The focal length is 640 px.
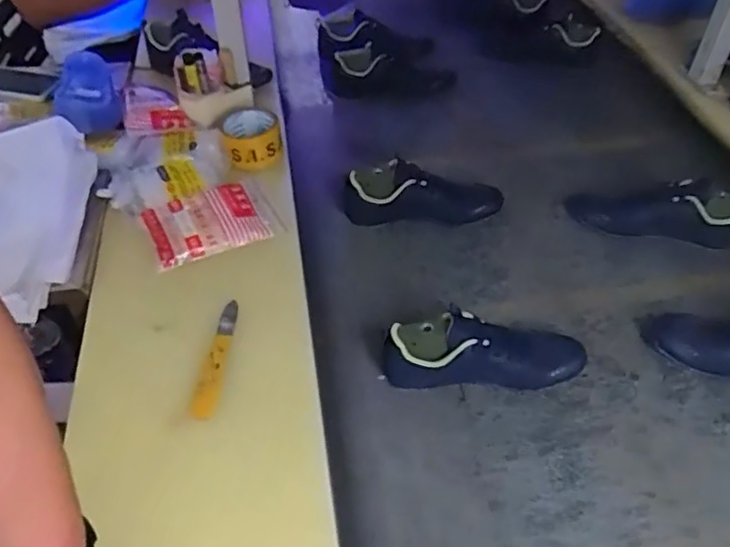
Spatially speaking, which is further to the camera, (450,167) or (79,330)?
(450,167)

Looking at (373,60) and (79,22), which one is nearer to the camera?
(373,60)

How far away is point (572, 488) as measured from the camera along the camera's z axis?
70.4cm

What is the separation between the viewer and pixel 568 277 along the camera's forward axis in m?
0.931

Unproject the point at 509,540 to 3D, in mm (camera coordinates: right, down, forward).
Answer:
(151, 279, 667)

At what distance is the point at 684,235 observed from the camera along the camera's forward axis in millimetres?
987

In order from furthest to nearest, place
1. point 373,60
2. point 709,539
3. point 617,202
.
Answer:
1. point 373,60
2. point 617,202
3. point 709,539

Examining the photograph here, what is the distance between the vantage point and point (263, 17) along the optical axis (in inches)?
46.63

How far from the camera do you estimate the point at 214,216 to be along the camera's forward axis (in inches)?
34.35

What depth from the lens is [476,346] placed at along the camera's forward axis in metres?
0.742

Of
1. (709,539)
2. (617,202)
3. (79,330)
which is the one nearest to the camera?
(709,539)

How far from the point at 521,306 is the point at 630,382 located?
0.565ft

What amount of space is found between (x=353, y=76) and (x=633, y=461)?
0.867 metres

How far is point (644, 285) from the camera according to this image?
94.2 centimetres

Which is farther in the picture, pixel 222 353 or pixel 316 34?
pixel 316 34

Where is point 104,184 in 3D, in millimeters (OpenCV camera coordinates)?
(-376, -128, 935)

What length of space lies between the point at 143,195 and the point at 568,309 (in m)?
0.619

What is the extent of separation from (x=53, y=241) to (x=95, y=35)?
753 millimetres

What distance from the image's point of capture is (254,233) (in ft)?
2.854

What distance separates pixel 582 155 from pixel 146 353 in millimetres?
853

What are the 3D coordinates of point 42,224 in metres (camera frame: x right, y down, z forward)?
(-0.466, -0.070, 0.938)

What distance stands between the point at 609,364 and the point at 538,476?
0.654ft

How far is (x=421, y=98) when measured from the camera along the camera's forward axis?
122.6 cm
